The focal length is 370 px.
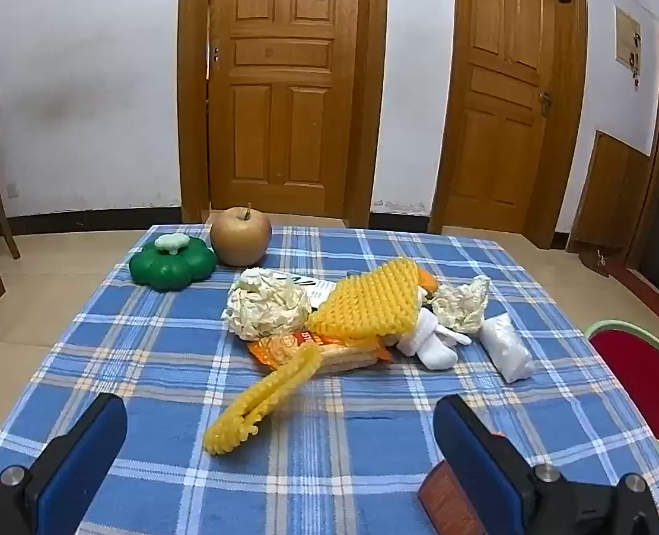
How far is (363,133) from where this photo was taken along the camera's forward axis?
68.43 inches

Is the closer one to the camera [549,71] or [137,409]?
[137,409]

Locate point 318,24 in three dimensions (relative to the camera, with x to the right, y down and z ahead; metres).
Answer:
(-0.017, -1.290, 1.622)

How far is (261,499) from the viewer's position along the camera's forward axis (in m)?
0.170

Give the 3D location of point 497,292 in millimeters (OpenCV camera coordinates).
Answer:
(209, 28, 418)

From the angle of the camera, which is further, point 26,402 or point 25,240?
point 25,240

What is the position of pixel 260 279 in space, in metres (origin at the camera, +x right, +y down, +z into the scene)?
(-0.054, 0.010, 0.281)

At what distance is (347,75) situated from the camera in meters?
1.756

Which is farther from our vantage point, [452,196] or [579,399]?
[452,196]

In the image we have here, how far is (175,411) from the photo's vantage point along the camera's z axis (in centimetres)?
21.7

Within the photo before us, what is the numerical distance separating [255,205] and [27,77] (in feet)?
5.178

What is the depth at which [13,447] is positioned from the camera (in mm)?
150

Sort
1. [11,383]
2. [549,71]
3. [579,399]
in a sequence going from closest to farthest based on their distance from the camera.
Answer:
[579,399] < [11,383] < [549,71]

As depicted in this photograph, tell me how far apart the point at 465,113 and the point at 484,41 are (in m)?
0.488

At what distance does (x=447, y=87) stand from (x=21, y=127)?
7.590 feet

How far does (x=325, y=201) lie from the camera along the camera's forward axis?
2.085m

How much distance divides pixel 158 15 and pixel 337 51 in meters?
0.932

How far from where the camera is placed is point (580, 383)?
0.279 metres

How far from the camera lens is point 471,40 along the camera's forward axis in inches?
67.27

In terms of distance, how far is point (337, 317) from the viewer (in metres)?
0.271

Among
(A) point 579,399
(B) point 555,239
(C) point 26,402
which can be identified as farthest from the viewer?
(B) point 555,239

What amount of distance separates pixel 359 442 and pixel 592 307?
193.6cm

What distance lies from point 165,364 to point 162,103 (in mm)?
1667
